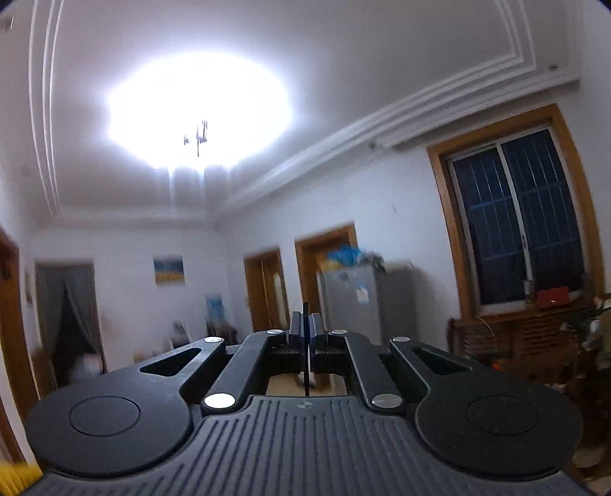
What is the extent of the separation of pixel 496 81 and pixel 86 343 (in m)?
4.938

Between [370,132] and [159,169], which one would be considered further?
[159,169]

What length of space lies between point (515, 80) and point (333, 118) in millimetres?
1559

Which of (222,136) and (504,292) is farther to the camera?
(222,136)

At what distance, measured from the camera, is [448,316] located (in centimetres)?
213.3

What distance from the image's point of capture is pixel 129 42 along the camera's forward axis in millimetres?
1129

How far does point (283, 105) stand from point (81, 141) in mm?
1869

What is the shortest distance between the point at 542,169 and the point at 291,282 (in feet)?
9.761

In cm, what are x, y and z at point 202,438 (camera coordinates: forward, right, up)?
(4.1, -1.9, -3.5)

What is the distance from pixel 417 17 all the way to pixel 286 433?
188.0cm

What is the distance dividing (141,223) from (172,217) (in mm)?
452

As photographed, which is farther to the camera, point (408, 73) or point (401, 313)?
point (401, 313)

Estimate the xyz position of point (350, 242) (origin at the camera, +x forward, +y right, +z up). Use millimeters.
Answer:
(2879, 458, 48)

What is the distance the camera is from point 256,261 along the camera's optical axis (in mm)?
4163

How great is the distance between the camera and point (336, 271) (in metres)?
2.203

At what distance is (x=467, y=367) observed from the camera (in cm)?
6.3

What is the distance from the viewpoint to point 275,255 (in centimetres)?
385.2

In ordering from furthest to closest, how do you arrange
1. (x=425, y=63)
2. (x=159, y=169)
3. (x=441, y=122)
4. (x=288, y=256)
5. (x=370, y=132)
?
(x=288, y=256) → (x=159, y=169) → (x=370, y=132) → (x=441, y=122) → (x=425, y=63)

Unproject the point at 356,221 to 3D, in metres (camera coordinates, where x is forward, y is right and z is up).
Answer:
(2.823, 0.512, 0.257)

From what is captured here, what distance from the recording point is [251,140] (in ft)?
8.009

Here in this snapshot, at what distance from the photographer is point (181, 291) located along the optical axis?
12.352 feet

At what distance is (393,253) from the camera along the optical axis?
2528 millimetres

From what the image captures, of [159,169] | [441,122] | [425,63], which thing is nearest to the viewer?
[425,63]
